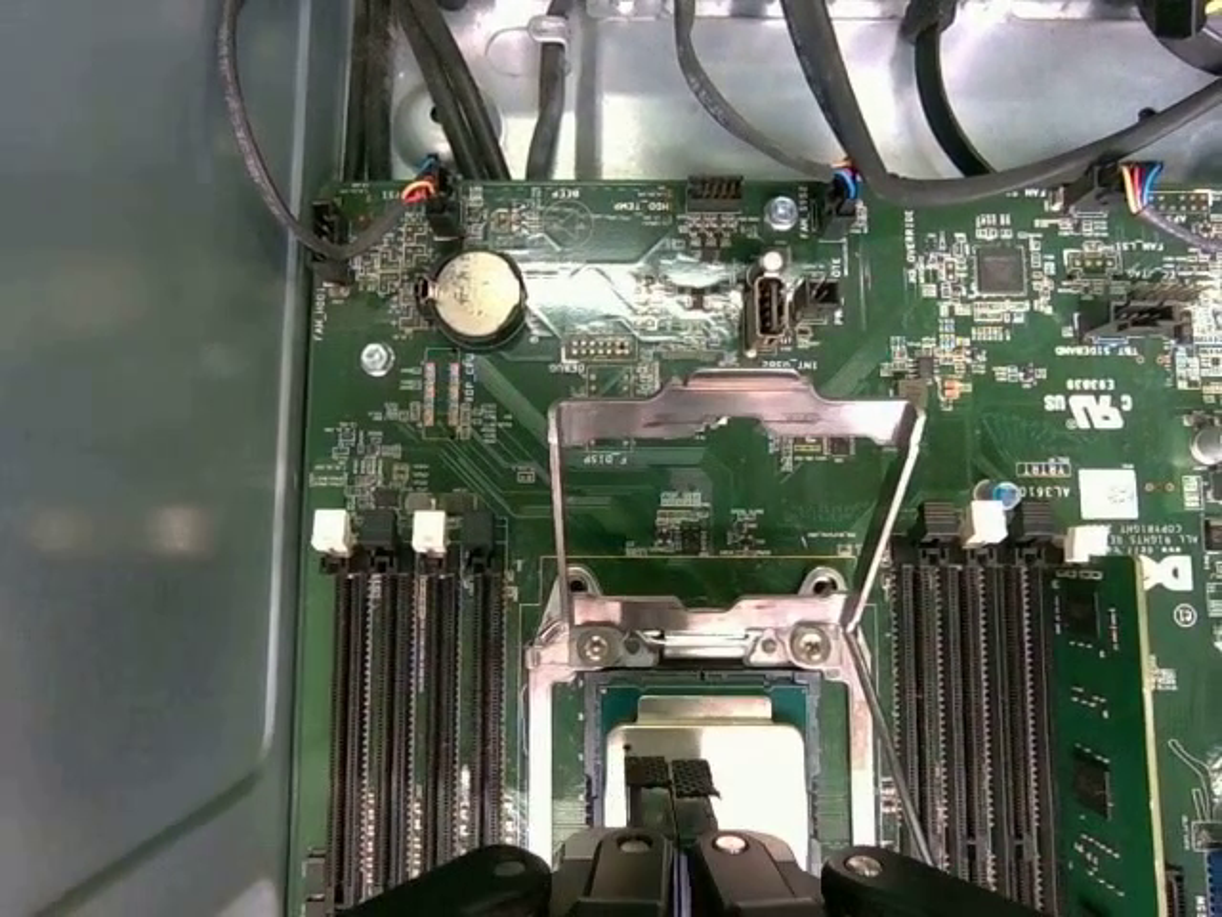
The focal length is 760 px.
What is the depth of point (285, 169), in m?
0.169
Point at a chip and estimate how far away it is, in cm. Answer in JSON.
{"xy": [999, 262], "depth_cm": 17.7}
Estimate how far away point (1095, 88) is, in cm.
19.7
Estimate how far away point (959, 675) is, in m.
0.164
